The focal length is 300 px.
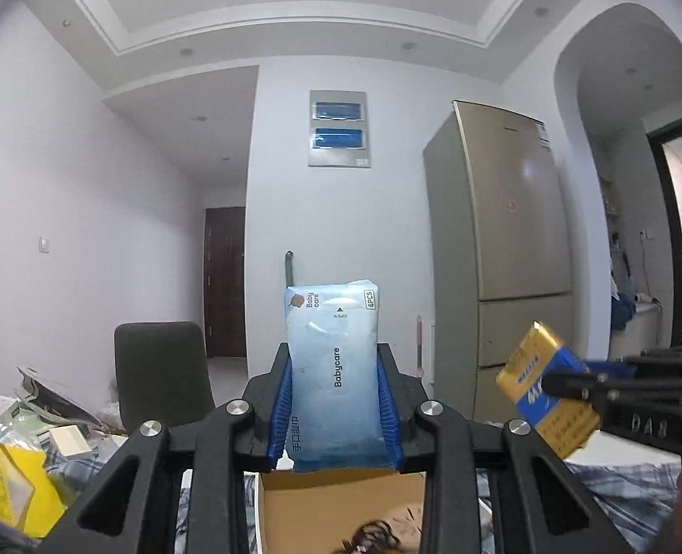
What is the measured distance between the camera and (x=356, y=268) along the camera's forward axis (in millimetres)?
1465

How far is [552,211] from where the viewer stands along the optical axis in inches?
40.43

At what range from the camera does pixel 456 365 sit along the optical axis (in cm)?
119.2

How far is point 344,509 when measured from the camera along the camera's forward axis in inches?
11.46

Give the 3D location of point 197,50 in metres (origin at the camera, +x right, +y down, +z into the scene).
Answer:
(-0.897, -1.435, 1.294)

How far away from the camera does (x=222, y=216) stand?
4.04 metres

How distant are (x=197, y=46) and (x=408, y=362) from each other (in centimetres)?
225.6

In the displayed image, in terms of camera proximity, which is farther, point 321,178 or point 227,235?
point 227,235

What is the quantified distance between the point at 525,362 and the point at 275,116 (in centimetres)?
168.6

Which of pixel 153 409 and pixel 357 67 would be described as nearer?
pixel 153 409

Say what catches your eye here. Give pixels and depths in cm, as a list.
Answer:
- open cardboard box [334,508]: 29.3 cm

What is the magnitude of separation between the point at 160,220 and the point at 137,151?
0.83m

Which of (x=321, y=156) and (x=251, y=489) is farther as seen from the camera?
(x=321, y=156)

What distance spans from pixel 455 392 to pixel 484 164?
974mm

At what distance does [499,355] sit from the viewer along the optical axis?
0.99m

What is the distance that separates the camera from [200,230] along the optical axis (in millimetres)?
3880

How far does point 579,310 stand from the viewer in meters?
1.18

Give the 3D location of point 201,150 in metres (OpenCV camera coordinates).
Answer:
(-1.480, -1.354, 2.697)
